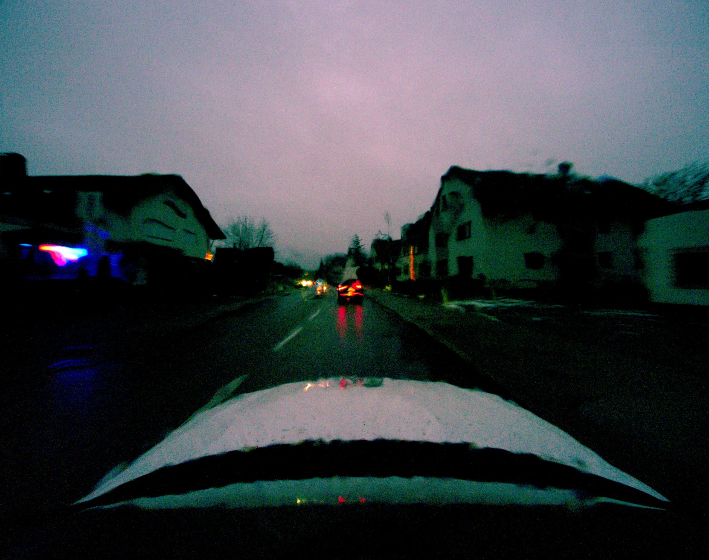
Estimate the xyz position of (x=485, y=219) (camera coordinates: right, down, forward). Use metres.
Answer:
(9.15, -4.22, 19.32)

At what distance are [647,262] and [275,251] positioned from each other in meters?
37.8

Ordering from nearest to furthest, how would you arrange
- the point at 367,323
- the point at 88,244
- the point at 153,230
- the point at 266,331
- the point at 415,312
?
the point at 266,331
the point at 367,323
the point at 415,312
the point at 88,244
the point at 153,230

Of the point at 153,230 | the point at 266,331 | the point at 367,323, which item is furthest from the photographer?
the point at 153,230

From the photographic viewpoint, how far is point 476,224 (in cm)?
2041

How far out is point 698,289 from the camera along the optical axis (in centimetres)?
957

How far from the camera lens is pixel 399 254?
4301cm

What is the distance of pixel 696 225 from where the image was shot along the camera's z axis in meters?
9.62

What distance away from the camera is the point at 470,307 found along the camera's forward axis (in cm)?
1189

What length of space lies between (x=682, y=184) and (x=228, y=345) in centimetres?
1640

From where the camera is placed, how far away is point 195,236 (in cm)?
2820

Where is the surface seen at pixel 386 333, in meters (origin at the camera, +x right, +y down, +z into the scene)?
(0.76, 1.54, 7.47)

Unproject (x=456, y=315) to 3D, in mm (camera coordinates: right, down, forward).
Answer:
(3580, 1350, 9818)

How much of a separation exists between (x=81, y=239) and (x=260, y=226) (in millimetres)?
24759

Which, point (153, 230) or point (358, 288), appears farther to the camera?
point (153, 230)

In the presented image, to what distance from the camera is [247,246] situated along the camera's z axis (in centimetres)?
3799

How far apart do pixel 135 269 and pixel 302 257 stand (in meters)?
12.3

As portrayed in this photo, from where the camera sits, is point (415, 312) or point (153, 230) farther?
point (153, 230)

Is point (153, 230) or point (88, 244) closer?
point (88, 244)

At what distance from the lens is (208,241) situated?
31.2 m

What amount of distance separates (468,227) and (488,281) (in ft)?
17.7

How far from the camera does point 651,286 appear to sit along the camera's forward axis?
11.0 meters

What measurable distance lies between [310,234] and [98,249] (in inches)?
534
